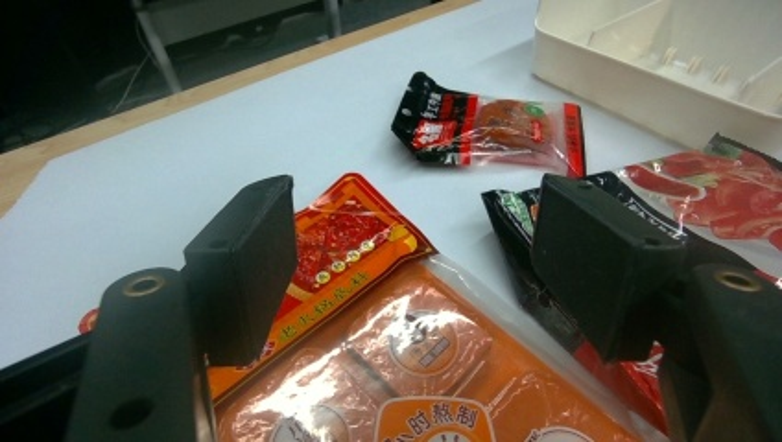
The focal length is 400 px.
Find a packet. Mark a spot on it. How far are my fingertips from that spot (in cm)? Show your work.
Where the fingertips would meet: pixel (408, 204), depth ≈ 10.8 cm
Packet: pixel (460, 127), depth ≈ 32.4 cm
Forward = object depth - fingertip depth = 32.4 - 10.8 = 21.6 cm
Right of the fingertips ≈ 5.1 cm
Down from the fingertips ≈ -7.1 cm
Total distance = √(forward² + right² + down²) = √(21.6² + 5.1² + (-7.1)²) = 23.3 cm
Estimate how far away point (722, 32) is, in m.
0.369
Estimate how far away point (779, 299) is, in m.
0.063
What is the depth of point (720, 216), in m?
0.229
